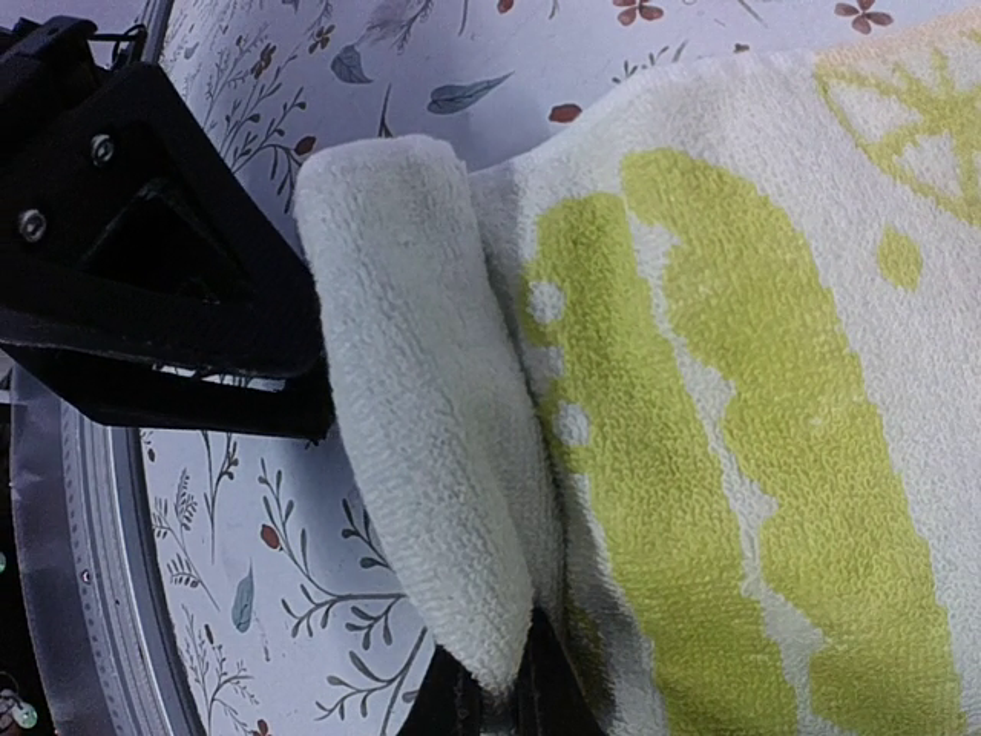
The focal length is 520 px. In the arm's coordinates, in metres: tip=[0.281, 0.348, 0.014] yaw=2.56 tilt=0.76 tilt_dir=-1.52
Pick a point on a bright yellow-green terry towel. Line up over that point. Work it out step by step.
Bright yellow-green terry towel: at (733, 264)
Spot straight below the gripper: (512, 622)
Error right in the image: about 0.047 m
Error up in the image: about 0.065 m
Image right, in the arm's axes = (cos(yaw), sin(yaw)) = (cos(2.56), sin(2.56)) = (-0.836, 0.549)
Image up, in the arm's axes = (-sin(yaw), cos(yaw)) = (-0.549, -0.836)
Move = error right * image right + error up * image up = 0.047 * (-0.836, 0.549) + 0.065 * (-0.549, -0.836) = (-0.075, -0.029) m
Target = tip + move = (0.281, 0.348) + (-0.075, -0.029) = (0.206, 0.319) m
Distance to move = sqrt((-0.075)^2 + (-0.029)^2) = 0.080 m
Lined up before moving (within 0.02 m)? 0.080 >= 0.02, so no
